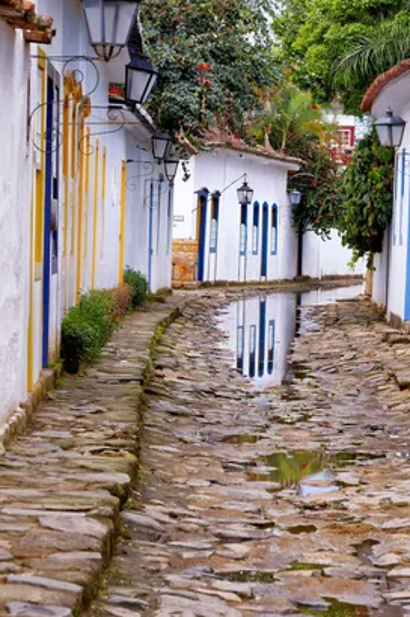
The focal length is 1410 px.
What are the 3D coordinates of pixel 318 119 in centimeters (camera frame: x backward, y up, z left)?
(-4618, 618, -373)

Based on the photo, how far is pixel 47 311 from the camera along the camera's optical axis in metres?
12.3

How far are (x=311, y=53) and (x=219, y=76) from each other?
7.21m

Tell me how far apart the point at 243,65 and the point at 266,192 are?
58.6 feet

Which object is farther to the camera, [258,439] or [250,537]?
[258,439]

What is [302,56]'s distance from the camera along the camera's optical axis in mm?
33749

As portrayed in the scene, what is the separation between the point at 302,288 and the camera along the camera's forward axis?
42.6 meters

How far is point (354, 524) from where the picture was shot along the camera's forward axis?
831 centimetres

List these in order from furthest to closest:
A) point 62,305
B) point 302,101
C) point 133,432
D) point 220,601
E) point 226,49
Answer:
point 302,101, point 226,49, point 62,305, point 133,432, point 220,601

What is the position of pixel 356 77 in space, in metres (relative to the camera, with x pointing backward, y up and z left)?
(-30.93, 5.07, -3.33)

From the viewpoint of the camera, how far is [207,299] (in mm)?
31437

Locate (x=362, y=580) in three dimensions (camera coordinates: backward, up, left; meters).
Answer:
(-7.02, -1.35, -0.78)

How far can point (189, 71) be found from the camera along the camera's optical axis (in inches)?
971

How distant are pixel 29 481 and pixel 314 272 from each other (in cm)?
4301

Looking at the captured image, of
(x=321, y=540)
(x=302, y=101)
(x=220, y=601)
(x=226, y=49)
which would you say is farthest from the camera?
(x=302, y=101)

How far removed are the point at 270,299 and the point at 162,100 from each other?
1032 cm

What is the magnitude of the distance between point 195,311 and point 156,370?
11181 mm

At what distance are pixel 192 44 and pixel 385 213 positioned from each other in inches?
177

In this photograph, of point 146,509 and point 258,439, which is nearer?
point 146,509

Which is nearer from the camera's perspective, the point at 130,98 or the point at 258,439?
the point at 258,439

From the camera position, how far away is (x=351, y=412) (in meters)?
13.4

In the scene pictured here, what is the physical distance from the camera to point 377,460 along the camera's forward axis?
10607 mm

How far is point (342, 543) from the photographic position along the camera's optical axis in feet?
25.6
